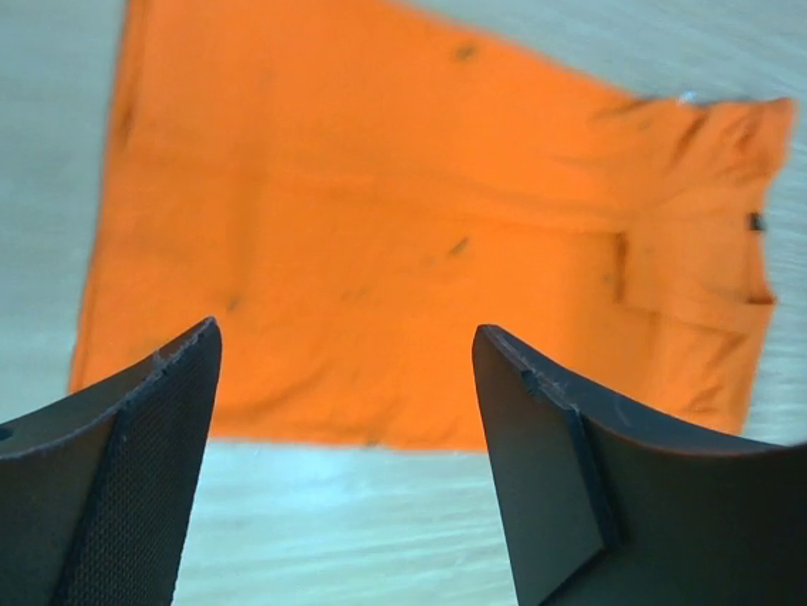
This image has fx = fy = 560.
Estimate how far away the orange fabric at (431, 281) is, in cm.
39.3
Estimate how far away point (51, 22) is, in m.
0.284
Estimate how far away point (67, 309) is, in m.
0.292
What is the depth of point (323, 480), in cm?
35.9
